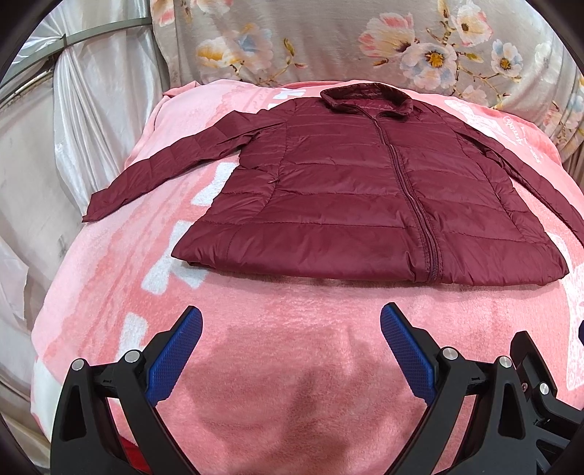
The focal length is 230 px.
In three-dimensional space, how far apart are the maroon puffer jacket at (365, 194) and the spot at pixel (356, 399)? [cm] Roughly is fine. About 21 centimeters apart.
In three-dimensional space, how far apart are the spot at pixel (195, 427) and the spot at pixel (371, 246)? [cm] Roughly is fine. About 22 centimeters apart.
In three-dimensional space, how far apart are the spot at pixel (232, 312) and the spot at pixel (185, 141)? [cm] Roughly is fine. About 42 centimeters apart.
In three-dimensional space, how far apart are the spot at pixel (285, 182) and the spot at pixel (263, 432)? [cm] Roughly is fine. About 27 centimeters apart.
